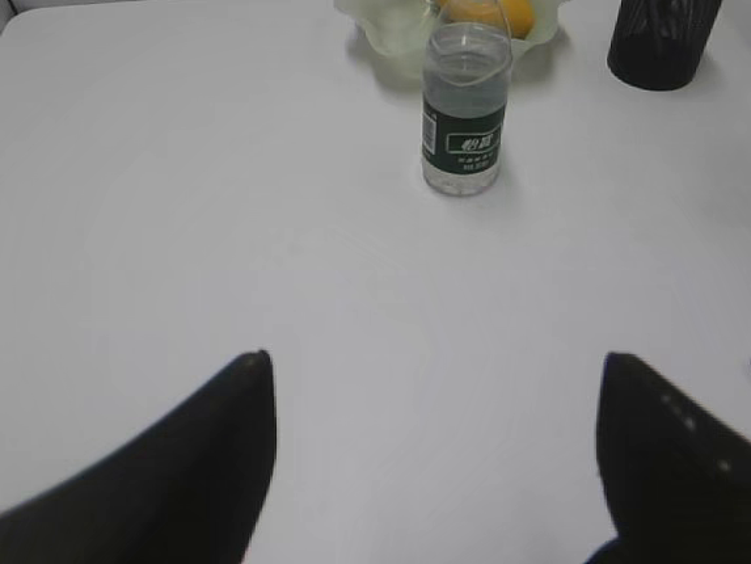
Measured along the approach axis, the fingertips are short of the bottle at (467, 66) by 31.3 centimeters.
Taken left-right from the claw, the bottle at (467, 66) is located 2.5 centimeters right.
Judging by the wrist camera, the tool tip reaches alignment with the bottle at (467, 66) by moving up.
